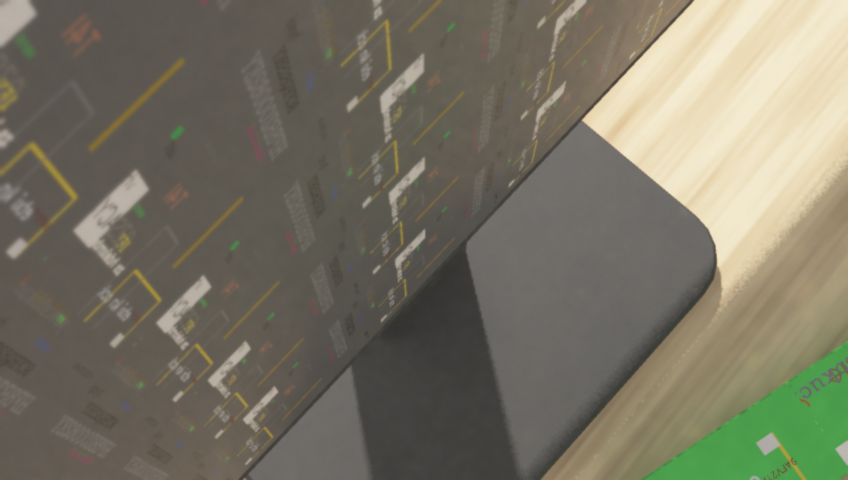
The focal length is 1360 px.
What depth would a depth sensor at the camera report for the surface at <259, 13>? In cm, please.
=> I'd estimate 22.3 centimeters.
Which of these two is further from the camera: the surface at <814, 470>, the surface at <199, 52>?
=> The surface at <814, 470> is the more distant one.
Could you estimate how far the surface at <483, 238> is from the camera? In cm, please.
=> Close to 60.4 centimeters.
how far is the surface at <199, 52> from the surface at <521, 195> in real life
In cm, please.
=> Straight line: 40.2 centimeters.
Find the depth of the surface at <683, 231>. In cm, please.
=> Approximately 60.5 centimeters.
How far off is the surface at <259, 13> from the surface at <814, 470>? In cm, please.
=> It's about 39.5 centimeters.
